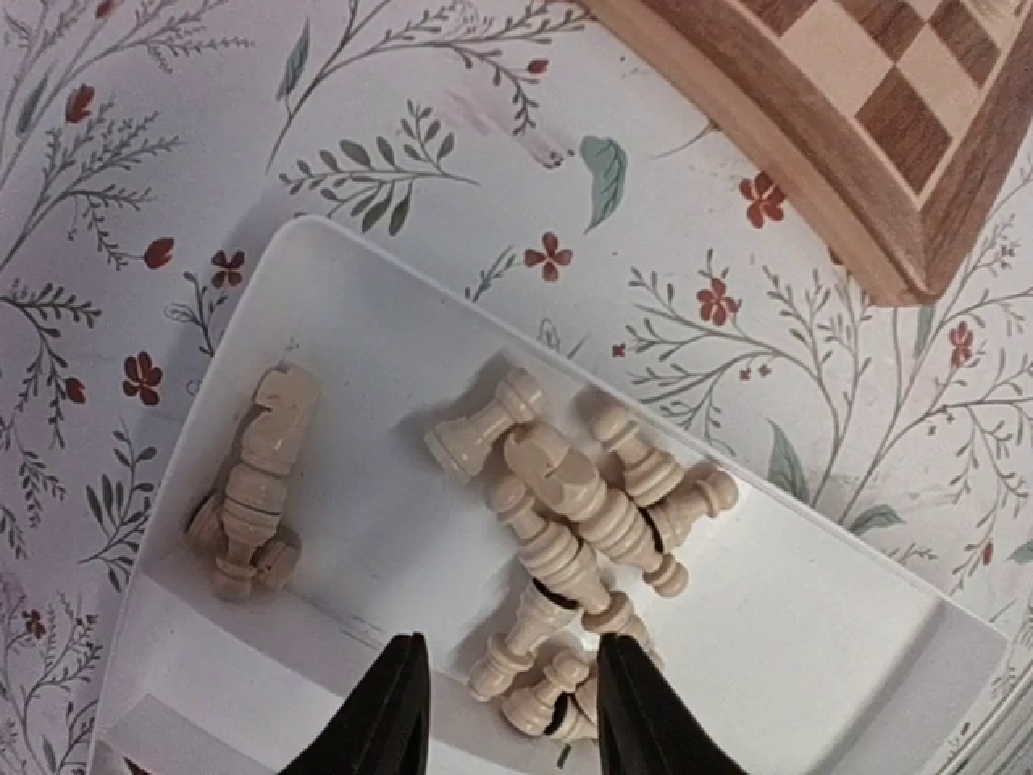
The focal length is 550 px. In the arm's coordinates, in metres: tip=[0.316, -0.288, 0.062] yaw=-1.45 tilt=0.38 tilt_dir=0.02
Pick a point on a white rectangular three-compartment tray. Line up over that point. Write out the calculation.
White rectangular three-compartment tray: at (841, 648)
Where the gripper would land: (506, 551)
Error right in the image ~ 0.121 m
Error up in the image ~ -0.049 m
Image right, in the arm's axes = (cos(yaw), sin(yaw)) = (cos(-1.45), sin(-1.45)) = (0.121, -0.993)
Image up, in the arm's axes = (-sin(yaw), cos(yaw)) = (0.993, 0.121)
Move = error right * image right + error up * image up = 0.121 * (0.121, -0.993) + (-0.049) * (0.993, 0.121) = (-0.034, -0.126) m
Target = tip + move = (0.316, -0.288) + (-0.034, -0.126) = (0.282, -0.414) m
Length of the move = sqrt((-0.034)**2 + (-0.126)**2) = 0.131 m
Lined up already (within 0.02 m)? 0.131 >= 0.02, so no
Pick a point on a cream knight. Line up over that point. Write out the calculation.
Cream knight: at (259, 475)
Where the gripper would land: (506, 551)
Error right in the image ~ -0.066 m
Error up in the image ~ 0.024 m
Image right, in the arm's axes = (cos(yaw), sin(yaw)) = (cos(-1.45), sin(-1.45)) = (0.121, -0.993)
Image up, in the arm's axes = (-sin(yaw), cos(yaw)) = (0.993, 0.121)
Move = error right * image right + error up * image up = -0.066 * (0.121, -0.993) + 0.024 * (0.993, 0.121) = (0.016, 0.068) m
Target = tip + move = (0.316, -0.288) + (0.016, 0.068) = (0.332, -0.220) m
Length of the move = sqrt(0.016**2 + 0.068**2) = 0.070 m
Lined up already (within 0.02 m)? 0.070 >= 0.02, so no
